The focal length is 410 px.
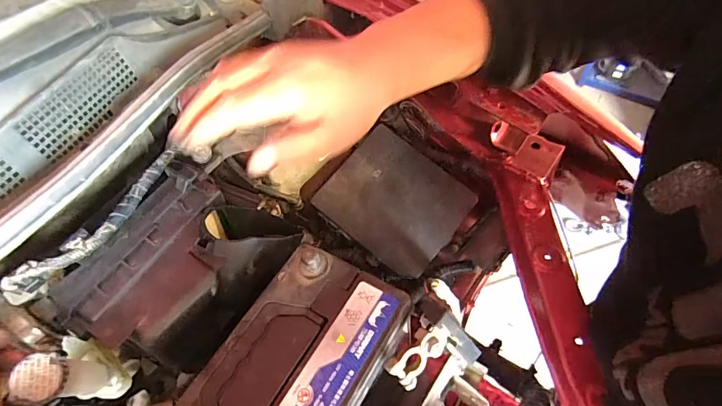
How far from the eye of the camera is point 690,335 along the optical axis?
25.7cm

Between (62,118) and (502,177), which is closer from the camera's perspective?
(62,118)

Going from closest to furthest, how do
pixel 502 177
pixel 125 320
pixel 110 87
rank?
pixel 125 320
pixel 110 87
pixel 502 177

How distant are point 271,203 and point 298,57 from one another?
245 millimetres

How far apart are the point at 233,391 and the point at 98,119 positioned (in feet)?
0.952

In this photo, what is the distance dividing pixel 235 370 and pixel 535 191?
1.191ft

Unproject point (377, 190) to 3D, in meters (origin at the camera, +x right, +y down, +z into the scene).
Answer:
(0.020, -0.016, 0.521)

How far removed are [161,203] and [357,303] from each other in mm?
212

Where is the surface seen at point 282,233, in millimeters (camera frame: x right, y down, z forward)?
(-97, 38, 497)

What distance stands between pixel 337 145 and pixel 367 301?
0.454 ft

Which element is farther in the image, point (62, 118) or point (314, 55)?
point (62, 118)

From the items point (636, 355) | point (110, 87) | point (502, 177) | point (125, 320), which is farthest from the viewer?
point (502, 177)

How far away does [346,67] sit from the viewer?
1.039 ft

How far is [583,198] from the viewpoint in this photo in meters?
0.627

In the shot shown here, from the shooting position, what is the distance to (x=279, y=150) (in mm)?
315

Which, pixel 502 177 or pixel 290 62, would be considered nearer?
pixel 290 62

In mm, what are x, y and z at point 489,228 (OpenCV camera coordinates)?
(159, 32, 507)

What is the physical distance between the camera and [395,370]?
12.91 inches

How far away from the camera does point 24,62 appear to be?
1.166ft

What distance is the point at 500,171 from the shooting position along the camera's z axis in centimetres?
49.6

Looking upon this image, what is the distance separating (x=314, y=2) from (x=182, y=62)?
0.210 metres

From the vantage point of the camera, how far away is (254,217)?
0.482m

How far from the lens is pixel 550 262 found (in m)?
0.417
